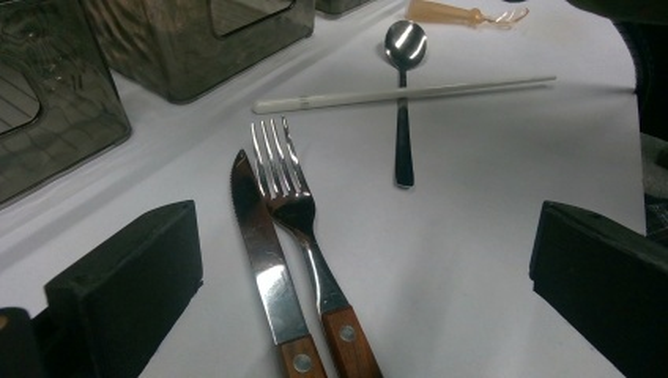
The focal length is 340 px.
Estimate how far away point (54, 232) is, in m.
0.149
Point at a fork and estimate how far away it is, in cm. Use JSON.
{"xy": [284, 186], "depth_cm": 17.9}
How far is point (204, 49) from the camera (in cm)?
20.7
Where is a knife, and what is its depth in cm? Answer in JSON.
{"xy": [293, 340], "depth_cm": 12.2}
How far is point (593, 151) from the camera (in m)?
0.235
